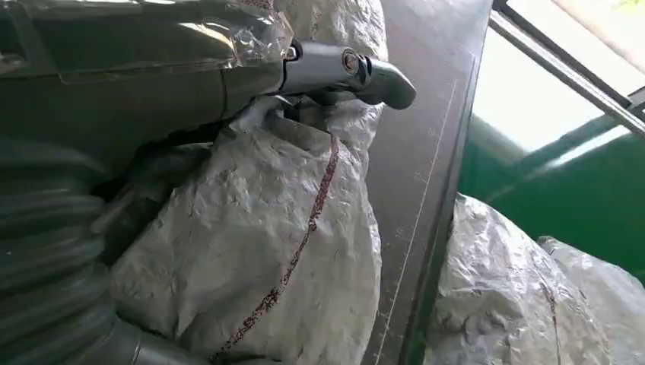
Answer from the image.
Operator: How far back from the lens is the spot at [390, 126]? Report lengths in millimetres. Return JSON.
Robot: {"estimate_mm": 245}
Operator: I'd like to know the distance between the spot at [392, 120] and the spot at [390, 126]. Report lengths in millimetres. Return JSON.
Robot: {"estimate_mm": 7}
Operator: What's the depth to the spot at [392, 120]? Report lengths in millimetres. Return JSON.
Robot: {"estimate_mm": 249}
